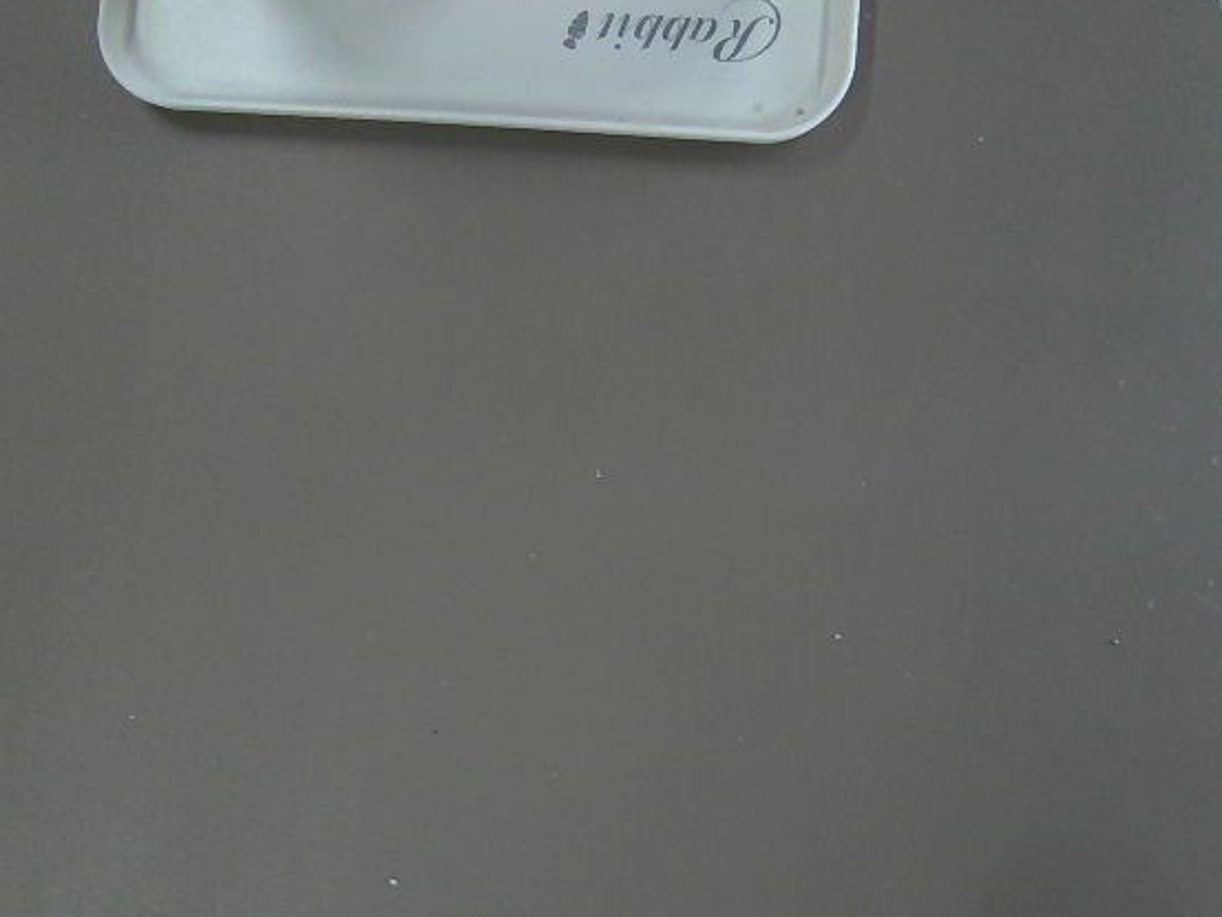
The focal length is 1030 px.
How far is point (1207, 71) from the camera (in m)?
0.416
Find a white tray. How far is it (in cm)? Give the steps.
Position in the image: (478, 38)
Opposite edges: (98, 23), (858, 23)
Size in the image = 858 − 98 = 760 px
Real size ≈ 31.4 cm
Depth = focal length × real size ÷ size in the image = 1030 × 31.4 ÷ 760 = 42.6 cm
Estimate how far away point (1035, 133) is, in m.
0.417
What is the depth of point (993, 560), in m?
0.410
